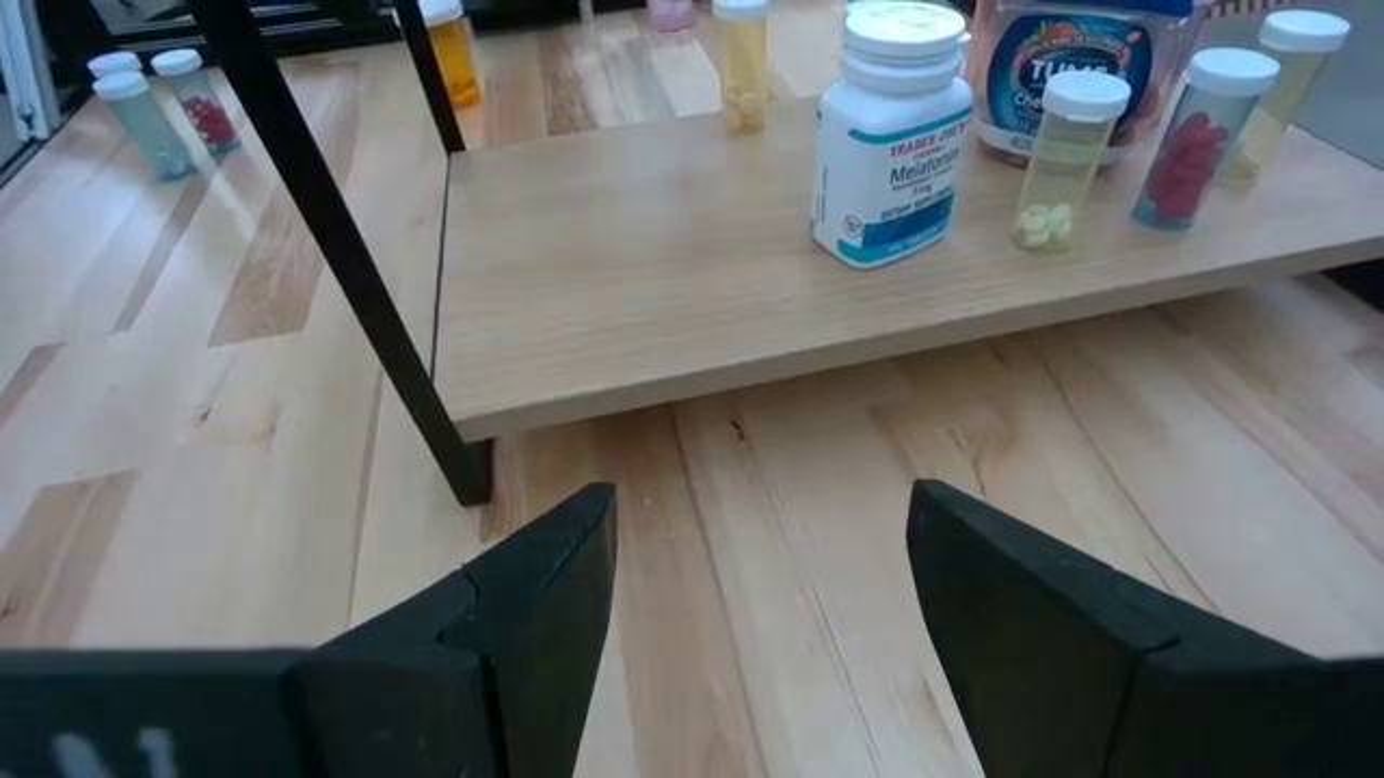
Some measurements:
Moving the red-filled bottle located at (1188, 141) over to the white melatonin bottle located at (892, 132) requires a horizontal shift in the frame to the left.
From the white melatonin bottle located at (892, 132), the spot where the yellowish bottle located at (1073, 158) is lies, in the camera's frame, 7 cm right, 0 cm down and 1 cm forward.
